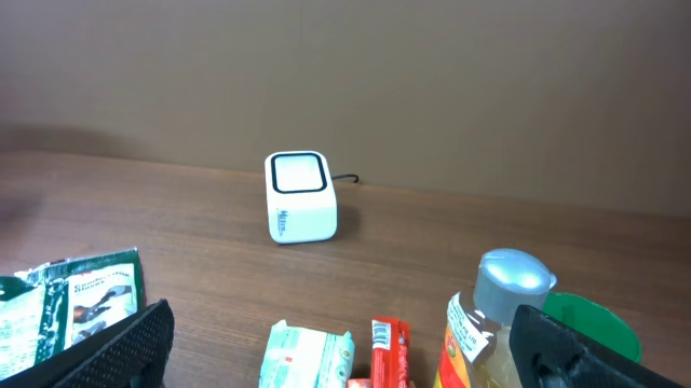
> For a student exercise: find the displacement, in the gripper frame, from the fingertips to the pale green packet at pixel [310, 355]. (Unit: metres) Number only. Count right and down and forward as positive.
[-0.025, 0.153, 0.120]
